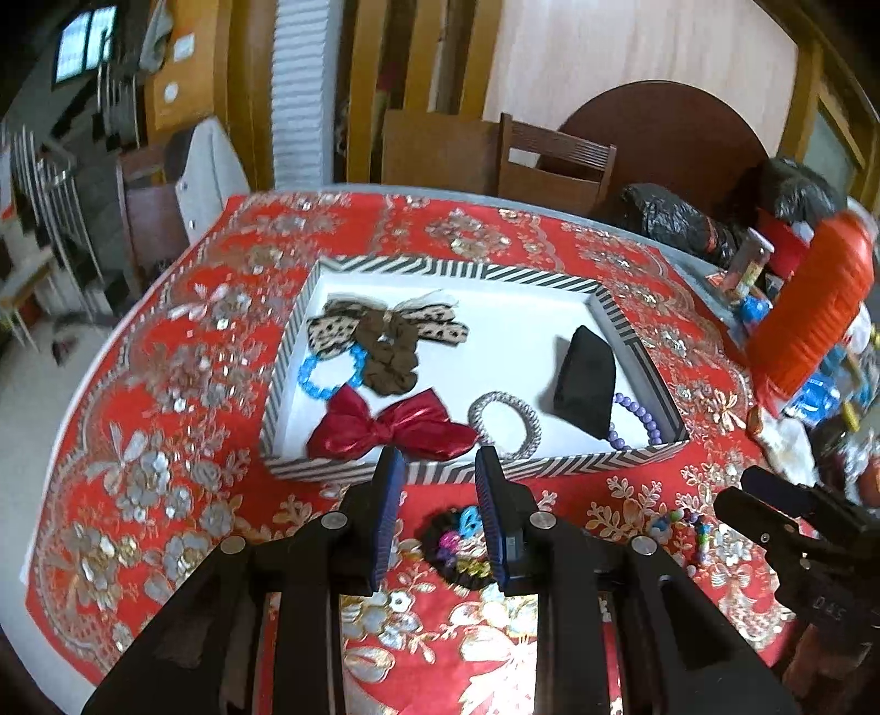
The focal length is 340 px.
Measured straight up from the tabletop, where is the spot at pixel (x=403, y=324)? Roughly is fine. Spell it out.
two centimetres
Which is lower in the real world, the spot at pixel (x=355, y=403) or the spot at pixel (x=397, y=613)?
the spot at pixel (x=397, y=613)
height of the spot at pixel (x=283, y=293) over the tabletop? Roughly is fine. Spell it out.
zero centimetres
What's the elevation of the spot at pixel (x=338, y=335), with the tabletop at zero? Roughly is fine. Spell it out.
two centimetres
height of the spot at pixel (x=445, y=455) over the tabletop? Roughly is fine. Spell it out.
four centimetres
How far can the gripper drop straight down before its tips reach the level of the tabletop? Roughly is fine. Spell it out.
ten centimetres
